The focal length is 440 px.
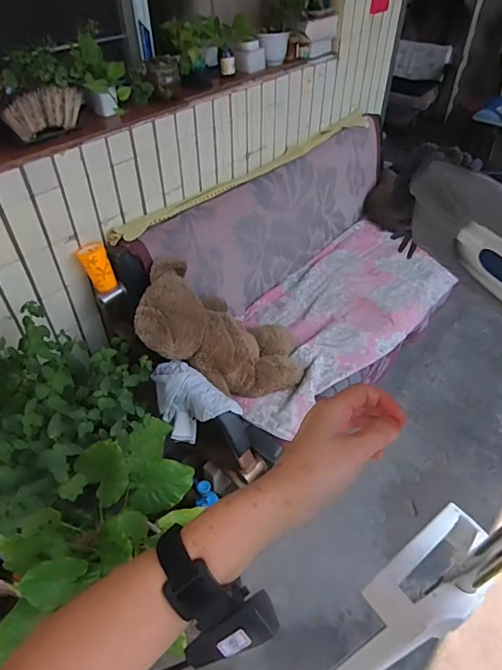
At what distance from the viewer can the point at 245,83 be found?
58.97 inches

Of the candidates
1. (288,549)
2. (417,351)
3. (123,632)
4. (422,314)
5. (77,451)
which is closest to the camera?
(123,632)

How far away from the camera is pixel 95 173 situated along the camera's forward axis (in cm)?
123.3

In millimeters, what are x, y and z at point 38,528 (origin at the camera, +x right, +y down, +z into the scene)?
(-534, 486, 1105)

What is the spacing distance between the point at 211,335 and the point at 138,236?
0.38m

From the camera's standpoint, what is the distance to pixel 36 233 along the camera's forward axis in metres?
1.18

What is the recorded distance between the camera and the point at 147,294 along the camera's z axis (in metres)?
1.30

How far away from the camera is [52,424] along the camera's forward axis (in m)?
0.96

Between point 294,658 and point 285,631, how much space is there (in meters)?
0.09

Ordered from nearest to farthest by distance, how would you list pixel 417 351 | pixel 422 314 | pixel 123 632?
pixel 123 632, pixel 422 314, pixel 417 351

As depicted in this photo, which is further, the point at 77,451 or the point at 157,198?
the point at 157,198

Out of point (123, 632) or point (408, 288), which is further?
point (408, 288)

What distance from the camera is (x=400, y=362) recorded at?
202.1 centimetres

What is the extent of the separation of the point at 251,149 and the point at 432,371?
1.28 m

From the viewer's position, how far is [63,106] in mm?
1102

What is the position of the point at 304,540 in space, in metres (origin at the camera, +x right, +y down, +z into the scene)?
(0.177, 0.676, 1.441)

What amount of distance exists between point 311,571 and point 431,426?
0.78m

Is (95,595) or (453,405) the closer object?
(95,595)

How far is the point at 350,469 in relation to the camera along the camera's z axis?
344 millimetres

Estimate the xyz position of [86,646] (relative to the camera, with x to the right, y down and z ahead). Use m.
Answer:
(-0.117, 0.222, 0.314)

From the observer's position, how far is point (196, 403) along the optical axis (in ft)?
4.16

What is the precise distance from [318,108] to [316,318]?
0.87 m

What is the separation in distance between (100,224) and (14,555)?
36.41 inches
